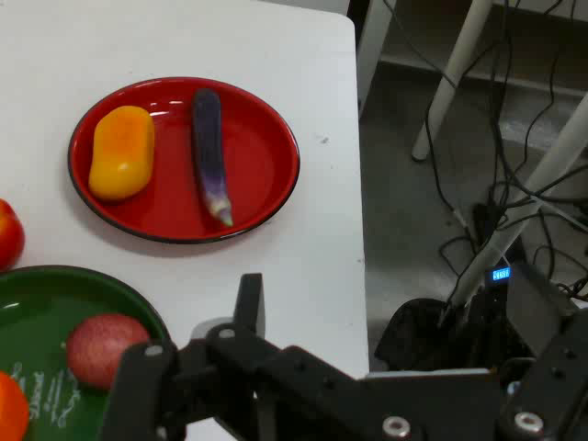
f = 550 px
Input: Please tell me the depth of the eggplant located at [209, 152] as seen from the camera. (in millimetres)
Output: 599 millimetres
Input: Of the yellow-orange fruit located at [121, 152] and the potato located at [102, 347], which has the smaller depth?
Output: the potato
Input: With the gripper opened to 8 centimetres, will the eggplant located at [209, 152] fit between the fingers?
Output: yep
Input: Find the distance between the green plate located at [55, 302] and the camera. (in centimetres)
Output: 49.8 centimetres
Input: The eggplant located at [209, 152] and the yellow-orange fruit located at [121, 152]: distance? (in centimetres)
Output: 9.0 centimetres
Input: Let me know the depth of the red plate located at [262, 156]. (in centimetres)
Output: 65.2 centimetres
